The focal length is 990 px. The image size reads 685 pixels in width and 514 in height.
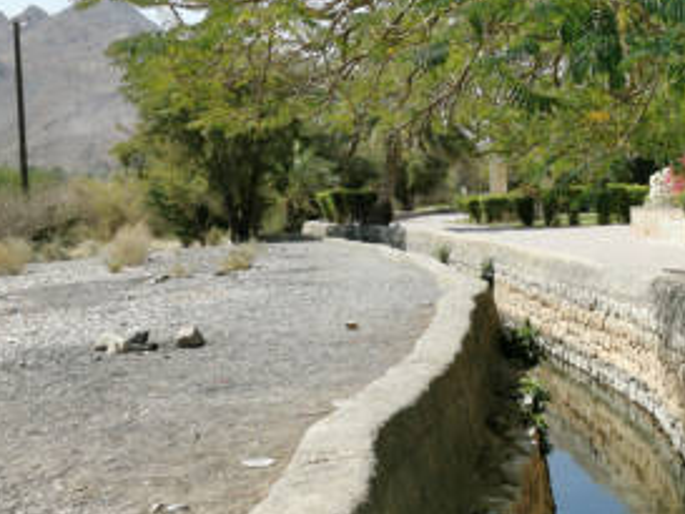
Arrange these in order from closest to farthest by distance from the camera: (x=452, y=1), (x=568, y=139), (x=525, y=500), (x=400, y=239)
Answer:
(x=452, y=1), (x=525, y=500), (x=568, y=139), (x=400, y=239)

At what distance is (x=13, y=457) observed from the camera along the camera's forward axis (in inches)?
189

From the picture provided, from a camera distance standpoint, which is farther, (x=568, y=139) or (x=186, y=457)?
(x=568, y=139)

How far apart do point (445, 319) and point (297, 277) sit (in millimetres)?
7661

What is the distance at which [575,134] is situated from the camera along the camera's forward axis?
6657 millimetres

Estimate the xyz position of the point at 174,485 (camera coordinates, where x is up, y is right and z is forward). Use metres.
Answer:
(-0.96, -0.69, 4.26)

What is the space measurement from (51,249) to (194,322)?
1346 centimetres

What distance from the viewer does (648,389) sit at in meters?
10.6

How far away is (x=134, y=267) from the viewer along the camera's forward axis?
18352 mm

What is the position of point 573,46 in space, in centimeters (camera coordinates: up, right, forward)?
(64, 70, 297)

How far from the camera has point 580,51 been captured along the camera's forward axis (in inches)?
113

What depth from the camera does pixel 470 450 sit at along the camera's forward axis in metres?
5.52

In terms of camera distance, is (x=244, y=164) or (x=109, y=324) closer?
(x=109, y=324)

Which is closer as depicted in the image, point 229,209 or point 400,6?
point 400,6

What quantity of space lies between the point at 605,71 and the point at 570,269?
37.8 ft

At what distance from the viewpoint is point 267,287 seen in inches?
527

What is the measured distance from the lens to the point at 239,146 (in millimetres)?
26953

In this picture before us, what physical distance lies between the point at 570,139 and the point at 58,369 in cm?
389

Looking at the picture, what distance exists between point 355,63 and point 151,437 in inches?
91.4

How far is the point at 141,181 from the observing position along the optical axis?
2901 cm

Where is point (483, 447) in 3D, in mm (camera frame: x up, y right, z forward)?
(-1160, 852, 5931)

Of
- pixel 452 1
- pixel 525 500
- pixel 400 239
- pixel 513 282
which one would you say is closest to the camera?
pixel 452 1

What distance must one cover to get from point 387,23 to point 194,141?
72.9ft
